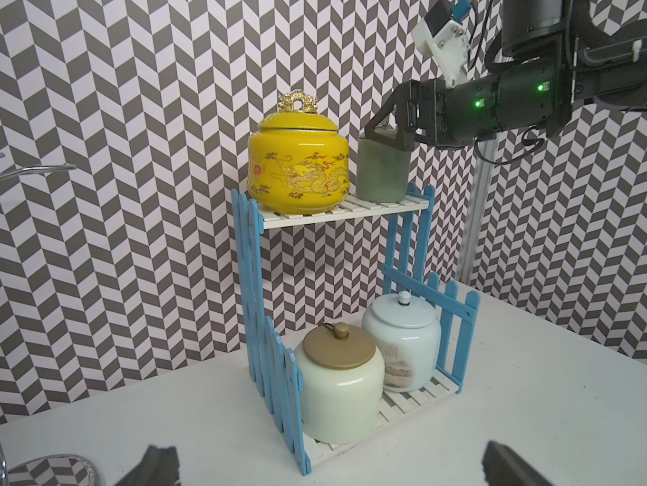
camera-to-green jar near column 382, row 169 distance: 48 cm
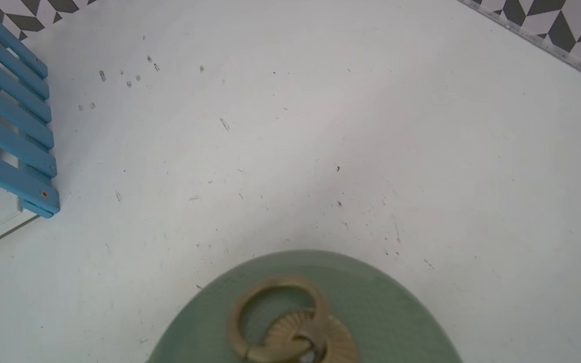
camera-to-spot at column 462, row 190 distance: 19 cm
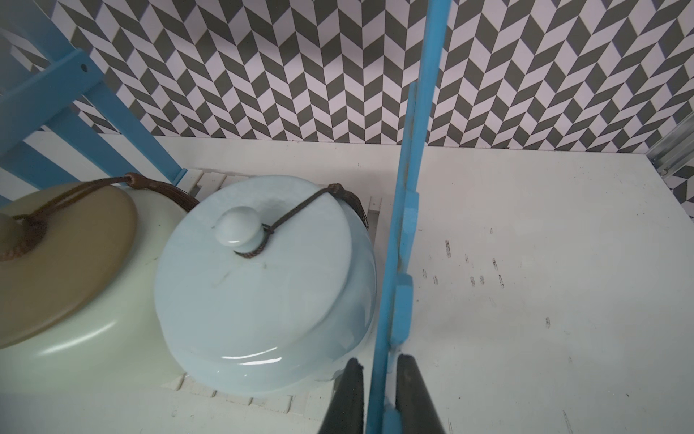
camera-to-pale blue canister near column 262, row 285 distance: 12 cm
